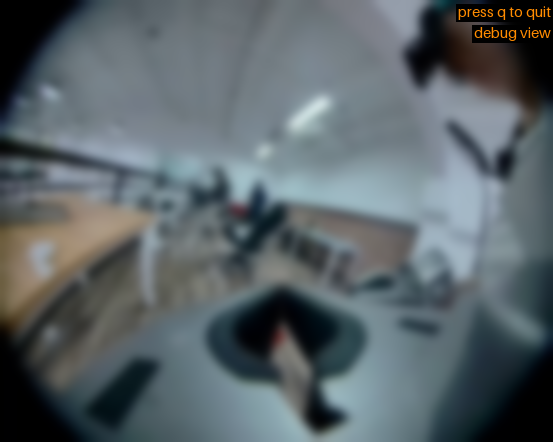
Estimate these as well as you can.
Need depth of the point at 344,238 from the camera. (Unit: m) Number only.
2.70

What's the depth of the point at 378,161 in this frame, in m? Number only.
2.15

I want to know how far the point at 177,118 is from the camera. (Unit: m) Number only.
3.77

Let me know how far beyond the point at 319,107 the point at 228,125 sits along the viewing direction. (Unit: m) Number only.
2.08

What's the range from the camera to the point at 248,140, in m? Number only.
4.77

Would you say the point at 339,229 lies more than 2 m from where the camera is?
Yes.

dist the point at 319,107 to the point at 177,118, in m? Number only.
5.83

